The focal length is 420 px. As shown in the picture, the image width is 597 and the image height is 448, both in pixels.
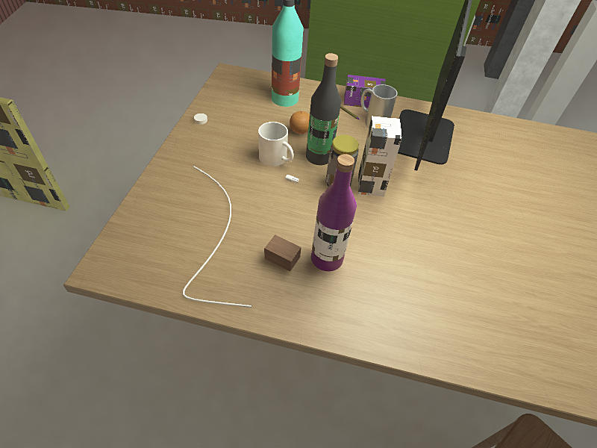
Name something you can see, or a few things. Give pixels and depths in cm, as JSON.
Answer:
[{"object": "mug", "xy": [379, 103], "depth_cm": 122.0}, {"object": "bottle", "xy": [324, 114], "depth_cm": 105.0}]

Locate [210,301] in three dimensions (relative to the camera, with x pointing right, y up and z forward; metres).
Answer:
(-0.184, -0.162, 0.887)

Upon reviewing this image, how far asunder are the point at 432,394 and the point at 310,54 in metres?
1.947

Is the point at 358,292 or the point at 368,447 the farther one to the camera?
the point at 368,447

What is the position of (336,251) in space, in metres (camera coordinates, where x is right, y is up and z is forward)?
(0.080, -0.058, 0.899)

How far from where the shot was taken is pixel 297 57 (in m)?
1.232

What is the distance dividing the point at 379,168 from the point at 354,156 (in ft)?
0.230

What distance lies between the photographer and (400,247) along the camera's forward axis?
101.2 centimetres

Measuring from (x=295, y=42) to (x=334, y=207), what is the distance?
0.619 meters

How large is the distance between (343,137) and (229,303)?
487mm

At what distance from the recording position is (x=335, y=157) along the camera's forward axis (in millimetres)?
1035

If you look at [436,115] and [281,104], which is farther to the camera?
[281,104]

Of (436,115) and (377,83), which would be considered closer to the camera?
(436,115)

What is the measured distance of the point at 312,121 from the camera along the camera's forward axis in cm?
108.5

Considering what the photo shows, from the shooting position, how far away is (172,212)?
1040 millimetres

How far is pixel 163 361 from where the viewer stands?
5.605 feet

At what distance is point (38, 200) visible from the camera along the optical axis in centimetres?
215.3

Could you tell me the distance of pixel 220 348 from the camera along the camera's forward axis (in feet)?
5.768
